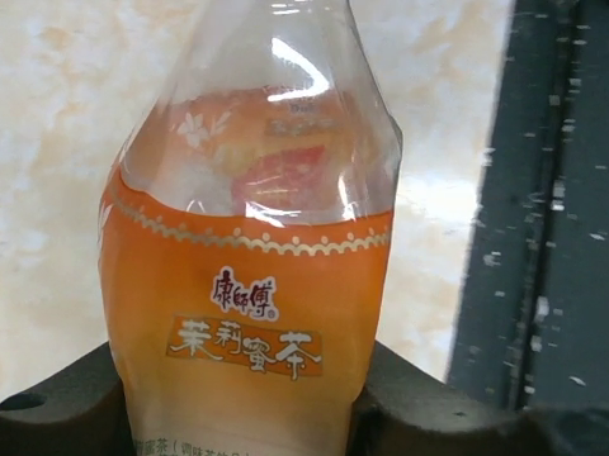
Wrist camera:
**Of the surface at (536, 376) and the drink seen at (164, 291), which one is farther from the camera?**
the surface at (536, 376)

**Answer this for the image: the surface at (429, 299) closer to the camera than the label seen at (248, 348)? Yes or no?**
no

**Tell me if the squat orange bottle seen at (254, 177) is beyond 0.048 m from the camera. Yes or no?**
yes

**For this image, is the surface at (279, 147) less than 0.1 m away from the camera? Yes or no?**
yes

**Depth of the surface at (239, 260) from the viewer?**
roughly 0.079 m

